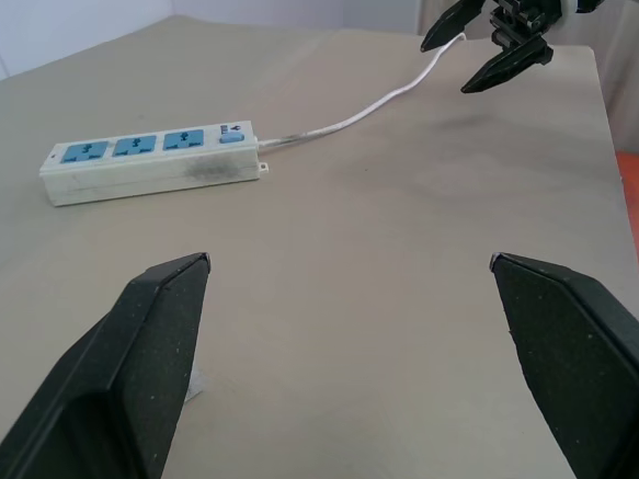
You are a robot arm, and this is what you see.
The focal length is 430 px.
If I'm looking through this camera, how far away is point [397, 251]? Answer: Roughly 291 mm.
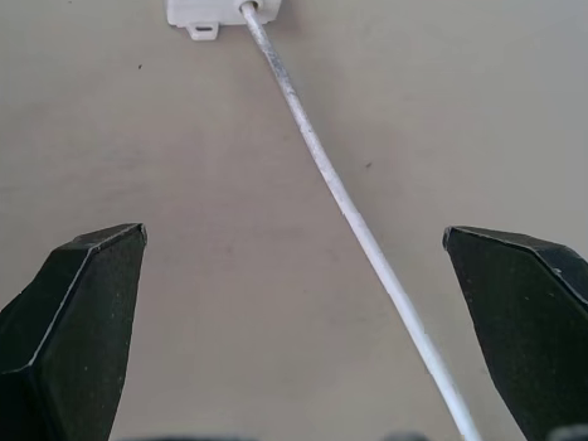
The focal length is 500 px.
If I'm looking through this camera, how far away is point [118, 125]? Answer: Roughly 225 mm.
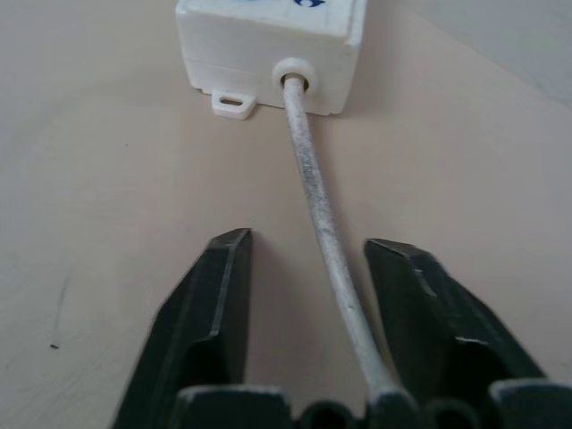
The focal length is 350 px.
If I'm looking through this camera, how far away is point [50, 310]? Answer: Roughly 93 mm.
